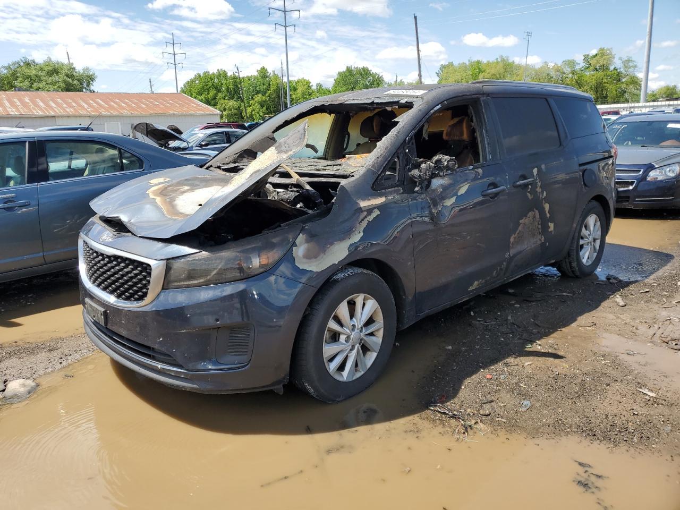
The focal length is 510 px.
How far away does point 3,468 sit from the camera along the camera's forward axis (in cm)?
262

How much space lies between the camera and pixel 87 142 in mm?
5270

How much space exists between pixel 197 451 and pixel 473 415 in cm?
159

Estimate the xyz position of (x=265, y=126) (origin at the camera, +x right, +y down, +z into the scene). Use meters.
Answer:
(-0.69, -1.18, 4.71)

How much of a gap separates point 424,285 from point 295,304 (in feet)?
3.72

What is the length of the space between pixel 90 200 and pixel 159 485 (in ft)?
11.5

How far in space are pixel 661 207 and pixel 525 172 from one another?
571 centimetres

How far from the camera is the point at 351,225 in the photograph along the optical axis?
3072 millimetres

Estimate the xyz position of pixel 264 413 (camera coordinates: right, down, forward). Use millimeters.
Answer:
(-454, 954, 3090)

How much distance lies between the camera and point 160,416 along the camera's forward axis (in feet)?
10.0

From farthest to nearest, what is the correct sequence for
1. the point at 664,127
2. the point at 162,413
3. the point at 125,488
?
the point at 664,127, the point at 162,413, the point at 125,488

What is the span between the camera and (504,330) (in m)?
4.22

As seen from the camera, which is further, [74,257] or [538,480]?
[74,257]

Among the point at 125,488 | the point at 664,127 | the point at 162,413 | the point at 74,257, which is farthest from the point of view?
the point at 664,127

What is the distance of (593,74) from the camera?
68.0 m

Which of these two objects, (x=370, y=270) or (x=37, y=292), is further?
(x=37, y=292)

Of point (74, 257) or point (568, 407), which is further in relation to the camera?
point (74, 257)

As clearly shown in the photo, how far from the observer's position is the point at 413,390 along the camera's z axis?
3334mm

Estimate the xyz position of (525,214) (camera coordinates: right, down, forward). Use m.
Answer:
(1.55, -0.33, 4.27)

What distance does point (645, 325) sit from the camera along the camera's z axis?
4.37 meters

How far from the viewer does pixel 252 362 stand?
108 inches

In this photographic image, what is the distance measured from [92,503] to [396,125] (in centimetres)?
289

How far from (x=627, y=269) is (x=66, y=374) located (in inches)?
229
